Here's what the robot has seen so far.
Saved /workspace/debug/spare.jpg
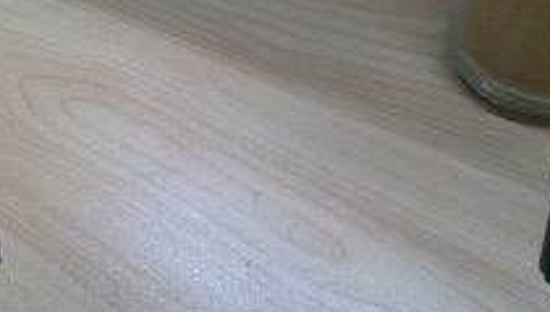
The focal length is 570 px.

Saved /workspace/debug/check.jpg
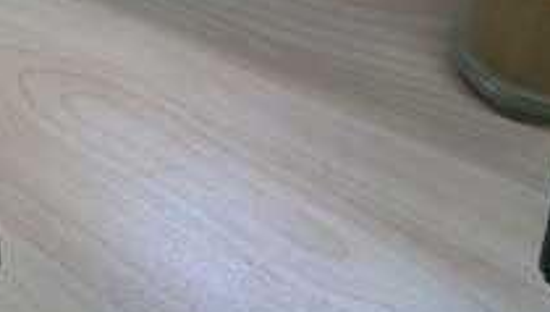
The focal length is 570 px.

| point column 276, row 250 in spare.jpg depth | 16.8 centimetres. |
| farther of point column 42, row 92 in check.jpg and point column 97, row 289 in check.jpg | Point column 42, row 92 in check.jpg. |
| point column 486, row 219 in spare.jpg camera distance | 18.0 centimetres. |
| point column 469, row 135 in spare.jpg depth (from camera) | 20.5 centimetres. |
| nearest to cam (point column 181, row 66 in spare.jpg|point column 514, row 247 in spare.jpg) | Point column 514, row 247 in spare.jpg. |
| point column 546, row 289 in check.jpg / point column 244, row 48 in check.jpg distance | 13.5 centimetres. |
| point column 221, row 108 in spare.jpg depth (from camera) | 20.8 centimetres. |
